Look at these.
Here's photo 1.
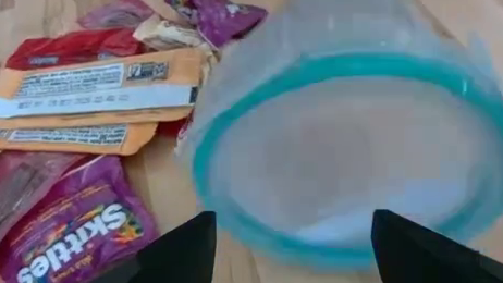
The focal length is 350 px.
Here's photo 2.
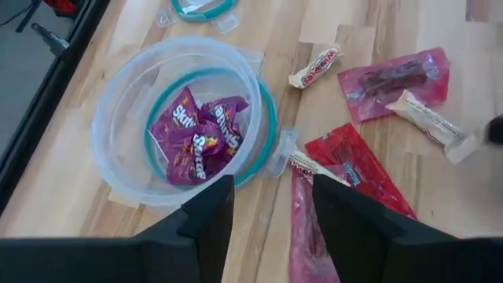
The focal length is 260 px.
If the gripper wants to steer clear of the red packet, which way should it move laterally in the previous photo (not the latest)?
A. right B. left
A
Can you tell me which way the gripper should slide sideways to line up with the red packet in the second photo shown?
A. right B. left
A
